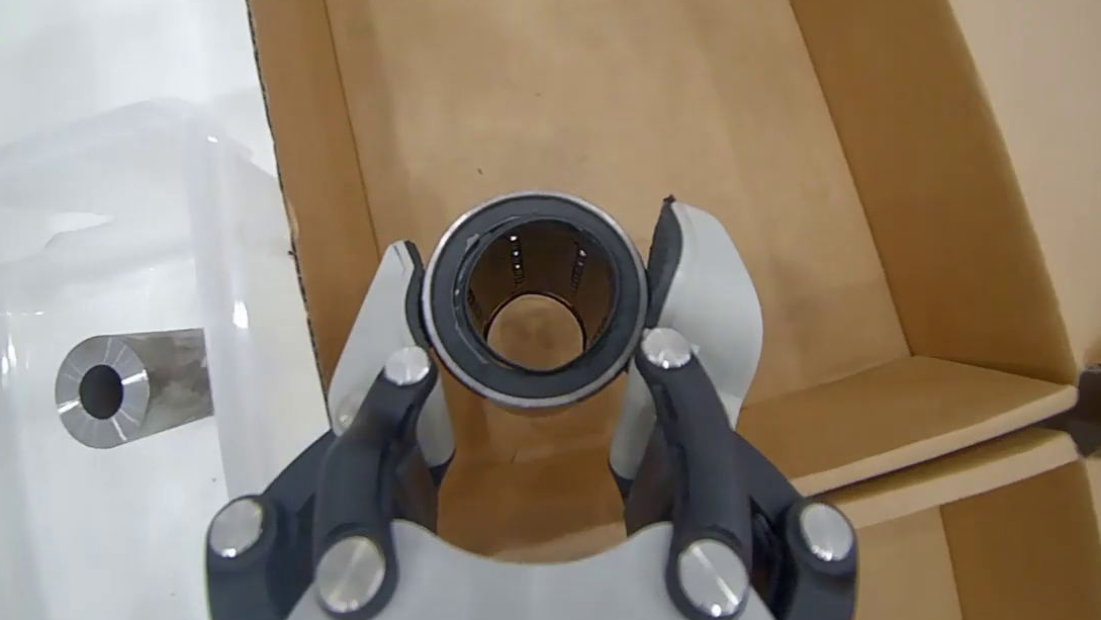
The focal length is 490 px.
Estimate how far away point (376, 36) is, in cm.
21.3
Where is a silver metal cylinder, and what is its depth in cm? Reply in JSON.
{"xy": [122, 385], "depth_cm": 16.1}
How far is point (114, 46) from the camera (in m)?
0.22
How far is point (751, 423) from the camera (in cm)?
17.1
